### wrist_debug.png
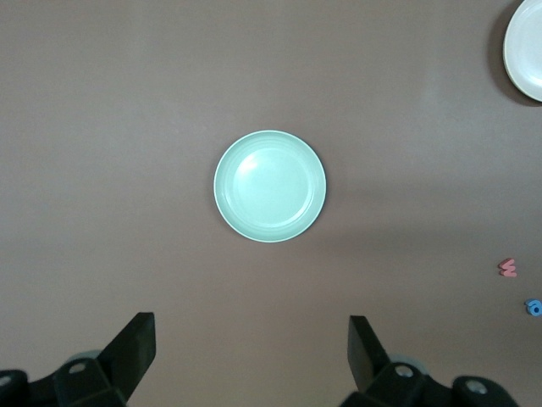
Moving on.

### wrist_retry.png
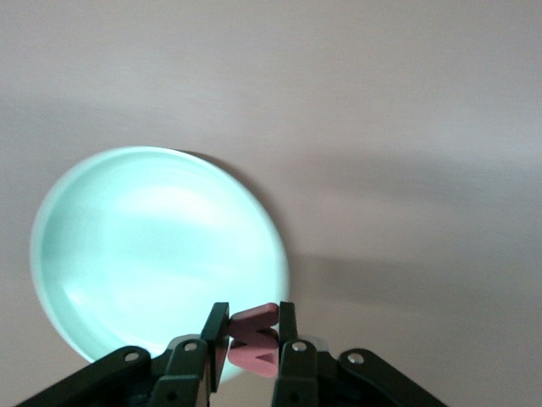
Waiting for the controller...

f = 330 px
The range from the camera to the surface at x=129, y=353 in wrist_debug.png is 12 centimetres.
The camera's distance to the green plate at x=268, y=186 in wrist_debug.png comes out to 60 centimetres.
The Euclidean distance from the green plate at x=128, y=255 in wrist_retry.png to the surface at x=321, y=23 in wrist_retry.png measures 23 centimetres.
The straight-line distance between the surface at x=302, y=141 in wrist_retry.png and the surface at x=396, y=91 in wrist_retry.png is 8 centimetres.
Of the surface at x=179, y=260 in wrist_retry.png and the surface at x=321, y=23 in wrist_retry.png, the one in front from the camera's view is the surface at x=321, y=23 in wrist_retry.png.
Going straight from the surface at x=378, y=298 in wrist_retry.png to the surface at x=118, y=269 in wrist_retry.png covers 22 centimetres.
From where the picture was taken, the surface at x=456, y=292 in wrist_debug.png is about 64 centimetres away.
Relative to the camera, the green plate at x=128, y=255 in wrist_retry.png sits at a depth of 27 centimetres.
